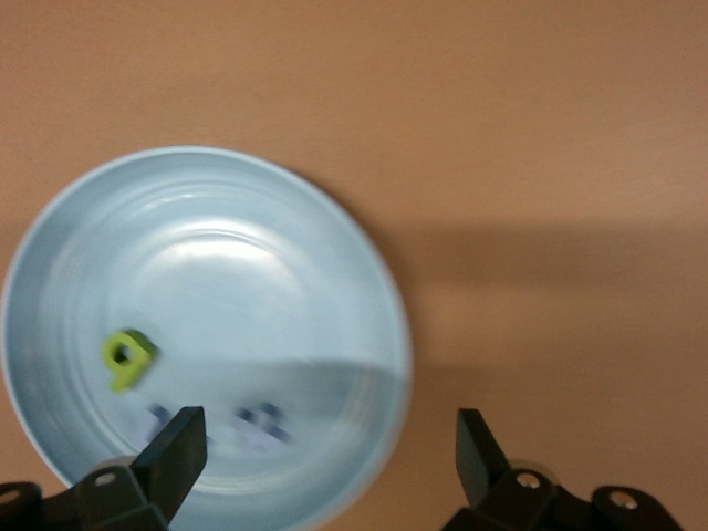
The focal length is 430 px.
Q: Give me the difference in range between the bright blue plastic plate at x=66, y=266 and point x=160, y=467, the first being farther. Use a full sentence.
A: The distance from the camera to the bright blue plastic plate at x=66, y=266 minus the distance to point x=160, y=467 comes out to 9.7 cm.
Q: How far back from the lens is the yellow-green letter at x=127, y=356? Use a full sentence.
A: Looking through the camera, the yellow-green letter at x=127, y=356 is about 22.6 cm away.
Q: Depth reading at point x=252, y=70? Use a full sentence.
A: From where the picture was taken, point x=252, y=70 is about 20.9 cm away.
